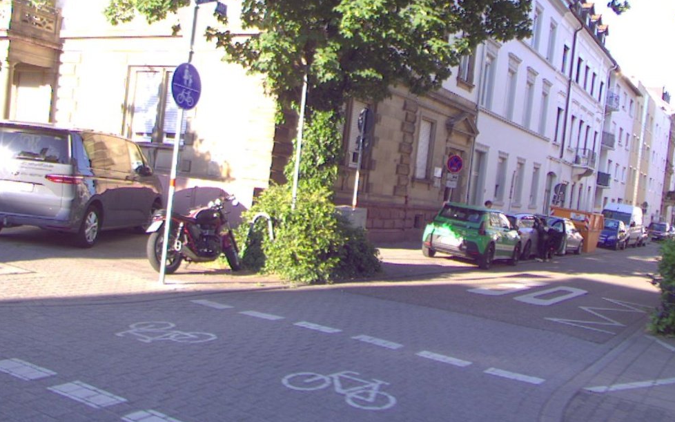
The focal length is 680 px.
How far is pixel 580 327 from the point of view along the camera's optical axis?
9.58 metres

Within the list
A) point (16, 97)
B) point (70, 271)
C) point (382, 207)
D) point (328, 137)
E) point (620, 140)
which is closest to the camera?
point (70, 271)

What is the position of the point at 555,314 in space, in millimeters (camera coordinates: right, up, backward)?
(3360, -1535, -10576)

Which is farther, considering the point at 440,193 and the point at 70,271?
the point at 440,193

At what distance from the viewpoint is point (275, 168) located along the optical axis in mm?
15315

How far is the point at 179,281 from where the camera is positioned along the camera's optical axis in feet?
30.1

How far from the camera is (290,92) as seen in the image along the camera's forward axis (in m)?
12.2

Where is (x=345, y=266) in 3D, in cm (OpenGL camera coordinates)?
(15, -94, -1207)

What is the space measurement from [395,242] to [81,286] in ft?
44.6

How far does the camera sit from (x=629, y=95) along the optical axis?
184ft

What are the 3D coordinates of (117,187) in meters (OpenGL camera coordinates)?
(-3.89, 0.41, -12.02)

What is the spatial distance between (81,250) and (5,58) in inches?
468

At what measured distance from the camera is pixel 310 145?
39.3ft

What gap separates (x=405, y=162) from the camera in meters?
20.8

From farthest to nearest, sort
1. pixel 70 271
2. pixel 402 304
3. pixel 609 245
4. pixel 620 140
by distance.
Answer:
pixel 620 140, pixel 609 245, pixel 402 304, pixel 70 271

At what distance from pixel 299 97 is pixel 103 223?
12.9 ft

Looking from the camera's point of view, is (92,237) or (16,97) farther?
(16,97)

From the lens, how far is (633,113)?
58434mm

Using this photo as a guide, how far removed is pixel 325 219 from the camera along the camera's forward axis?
1127 centimetres

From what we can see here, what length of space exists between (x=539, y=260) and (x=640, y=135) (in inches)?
1826

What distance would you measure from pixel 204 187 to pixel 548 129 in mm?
25127

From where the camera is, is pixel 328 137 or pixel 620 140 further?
pixel 620 140

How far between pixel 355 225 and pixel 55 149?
5756 millimetres
